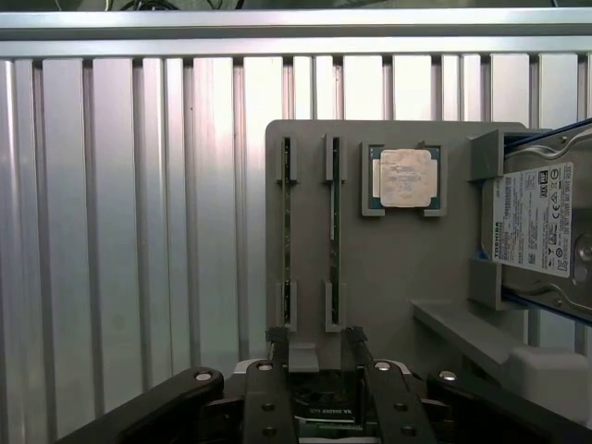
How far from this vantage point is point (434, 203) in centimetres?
27.6

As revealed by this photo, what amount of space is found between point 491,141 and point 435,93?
2.58 inches

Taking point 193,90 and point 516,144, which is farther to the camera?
point 193,90

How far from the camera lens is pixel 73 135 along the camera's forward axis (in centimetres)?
28.8

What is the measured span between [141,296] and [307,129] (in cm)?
18.8

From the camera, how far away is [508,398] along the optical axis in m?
0.086

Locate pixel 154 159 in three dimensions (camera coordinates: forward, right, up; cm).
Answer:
(29.0, -11.3, 5.4)

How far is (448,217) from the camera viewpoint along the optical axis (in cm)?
28.5

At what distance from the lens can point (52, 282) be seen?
29.1 cm

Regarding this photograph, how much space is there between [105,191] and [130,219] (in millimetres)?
30

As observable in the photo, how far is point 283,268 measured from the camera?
0.858 feet

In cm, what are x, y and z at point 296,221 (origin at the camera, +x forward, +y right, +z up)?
(28.4, 0.1, 0.4)

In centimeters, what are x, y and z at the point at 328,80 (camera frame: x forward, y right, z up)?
(29.0, 2.7, 11.6)

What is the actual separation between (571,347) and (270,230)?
267 mm

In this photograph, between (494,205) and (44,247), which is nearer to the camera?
(494,205)

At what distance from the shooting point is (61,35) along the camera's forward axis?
28.7 centimetres

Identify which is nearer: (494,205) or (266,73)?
(494,205)

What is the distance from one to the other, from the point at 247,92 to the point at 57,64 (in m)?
0.153

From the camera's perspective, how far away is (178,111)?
0.290 metres

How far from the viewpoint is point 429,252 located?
11.23 inches

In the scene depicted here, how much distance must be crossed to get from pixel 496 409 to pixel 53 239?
31.9 centimetres
